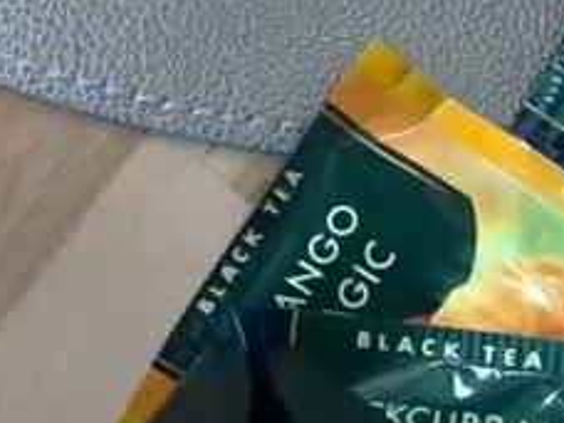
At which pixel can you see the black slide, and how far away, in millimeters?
This photo doesn't show any black slide.
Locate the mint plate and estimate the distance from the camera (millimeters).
I don't see the mint plate anywhere in the frame.
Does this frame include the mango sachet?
yes
